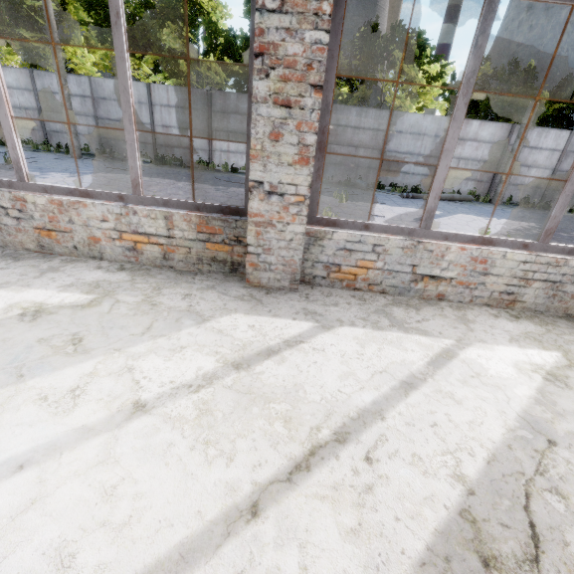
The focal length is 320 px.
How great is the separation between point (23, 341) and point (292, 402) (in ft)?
6.97

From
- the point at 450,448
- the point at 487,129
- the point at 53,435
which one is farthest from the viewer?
the point at 487,129

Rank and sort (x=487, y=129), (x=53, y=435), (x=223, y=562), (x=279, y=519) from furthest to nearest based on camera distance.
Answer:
(x=487, y=129), (x=53, y=435), (x=279, y=519), (x=223, y=562)

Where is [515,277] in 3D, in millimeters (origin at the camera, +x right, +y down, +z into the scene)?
(2550, -114, 3479)

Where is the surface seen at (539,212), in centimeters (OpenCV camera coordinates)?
(1250, -370, 1532)

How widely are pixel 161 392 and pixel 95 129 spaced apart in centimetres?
1982

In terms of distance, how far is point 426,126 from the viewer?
15.6 m

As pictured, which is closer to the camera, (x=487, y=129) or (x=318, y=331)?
(x=318, y=331)

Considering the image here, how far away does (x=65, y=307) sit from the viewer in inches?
116

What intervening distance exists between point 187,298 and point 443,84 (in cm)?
2241

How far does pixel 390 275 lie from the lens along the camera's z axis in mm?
3602

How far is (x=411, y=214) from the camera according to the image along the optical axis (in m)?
12.4

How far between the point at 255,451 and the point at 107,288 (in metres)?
2.35

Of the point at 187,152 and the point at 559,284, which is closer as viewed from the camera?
the point at 559,284

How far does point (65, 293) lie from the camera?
10.3 ft

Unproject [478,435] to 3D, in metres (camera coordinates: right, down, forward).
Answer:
(1.27, 0.98, 2.11)

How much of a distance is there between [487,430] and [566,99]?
24.5 meters

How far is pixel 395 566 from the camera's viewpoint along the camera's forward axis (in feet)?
4.79

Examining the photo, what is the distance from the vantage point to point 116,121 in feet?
54.8

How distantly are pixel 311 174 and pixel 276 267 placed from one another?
1037 millimetres

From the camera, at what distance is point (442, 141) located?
15.8 meters

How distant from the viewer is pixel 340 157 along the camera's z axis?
1657 cm

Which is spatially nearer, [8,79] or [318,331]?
[318,331]
